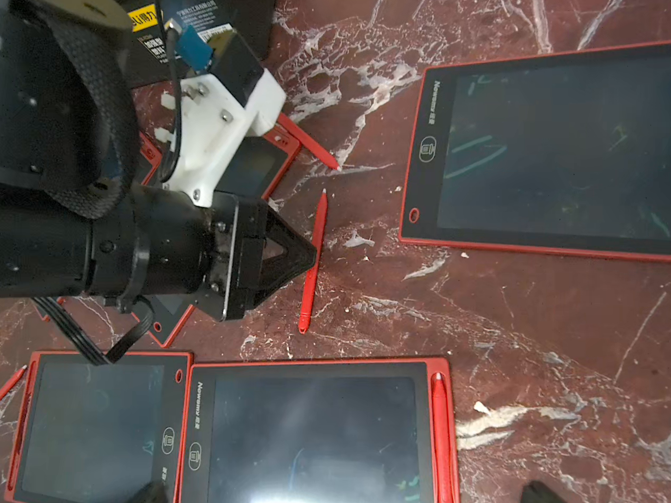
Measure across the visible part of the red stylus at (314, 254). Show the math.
Actual span ≈ 11.8 cm
Opposite edges: (302, 333), (325, 190)
Span in the image = √((325 − 302)² + (333 − 190)²) = 145 px
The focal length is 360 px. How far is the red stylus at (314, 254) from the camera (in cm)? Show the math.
Depth = focal length × actual span / span in the image = 360 × 11.8 / 145 = 29.3 cm
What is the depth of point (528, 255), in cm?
24.7
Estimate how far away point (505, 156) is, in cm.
26.2
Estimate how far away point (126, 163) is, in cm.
14.3
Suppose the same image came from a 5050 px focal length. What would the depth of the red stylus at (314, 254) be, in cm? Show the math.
Depth = focal length × actual span / span in the image = 5050 × 11.8 / 145 = 411.0 cm
